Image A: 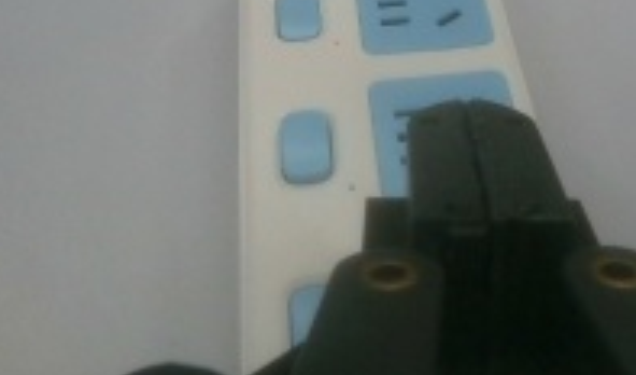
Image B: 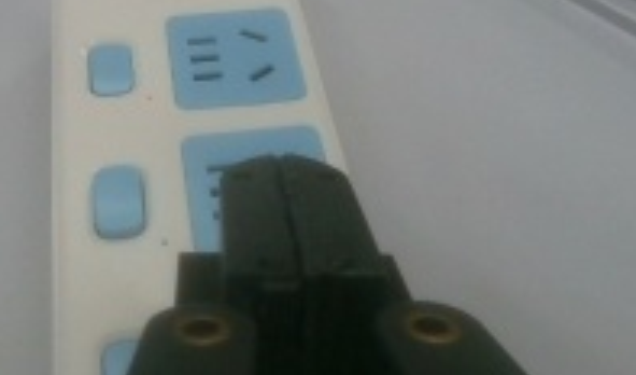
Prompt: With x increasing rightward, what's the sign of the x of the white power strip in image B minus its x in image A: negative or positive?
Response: negative

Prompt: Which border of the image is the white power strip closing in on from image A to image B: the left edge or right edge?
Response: left edge

